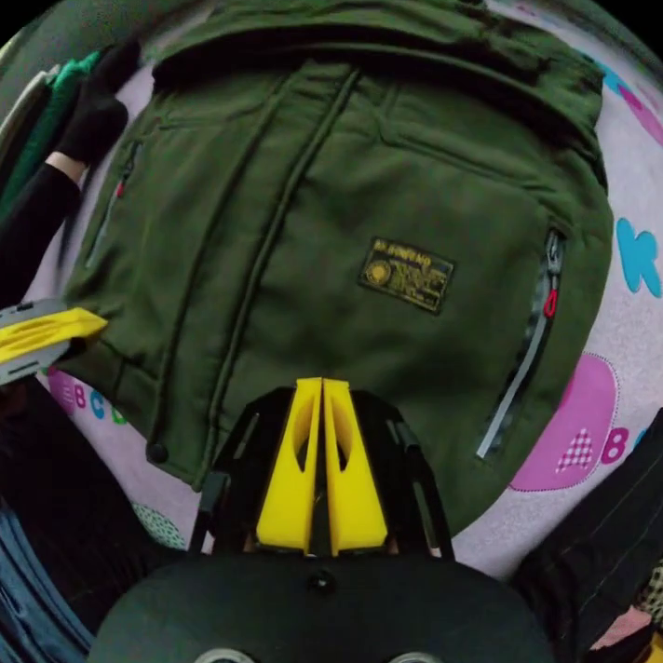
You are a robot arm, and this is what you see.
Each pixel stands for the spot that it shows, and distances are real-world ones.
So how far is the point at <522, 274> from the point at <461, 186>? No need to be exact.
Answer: 6 cm
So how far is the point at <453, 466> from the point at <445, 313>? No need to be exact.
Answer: 8 cm
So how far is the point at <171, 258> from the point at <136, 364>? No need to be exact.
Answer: 9 cm
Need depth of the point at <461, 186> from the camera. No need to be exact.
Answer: 12 cm
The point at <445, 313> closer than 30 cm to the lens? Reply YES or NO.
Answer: YES
